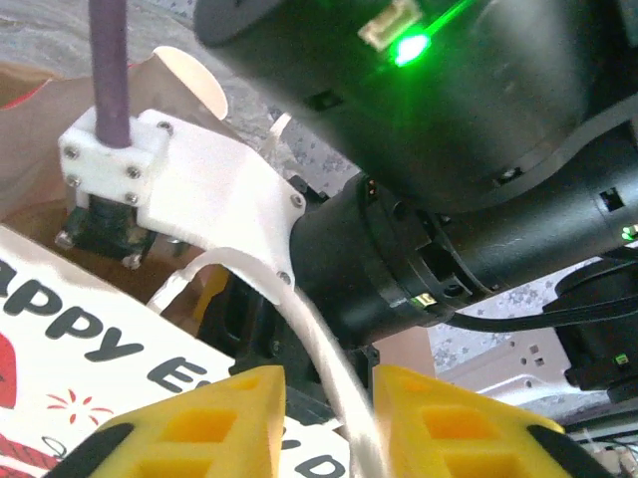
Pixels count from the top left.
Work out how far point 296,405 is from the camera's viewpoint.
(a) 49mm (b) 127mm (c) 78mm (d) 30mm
b
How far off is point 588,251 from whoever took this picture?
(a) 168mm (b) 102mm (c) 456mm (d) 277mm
b
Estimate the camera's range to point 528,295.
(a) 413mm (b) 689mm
b
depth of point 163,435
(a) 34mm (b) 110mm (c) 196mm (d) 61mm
d
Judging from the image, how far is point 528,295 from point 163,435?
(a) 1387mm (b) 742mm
b
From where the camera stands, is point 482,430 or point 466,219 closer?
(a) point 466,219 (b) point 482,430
b
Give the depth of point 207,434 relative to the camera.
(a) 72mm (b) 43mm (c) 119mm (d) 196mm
a
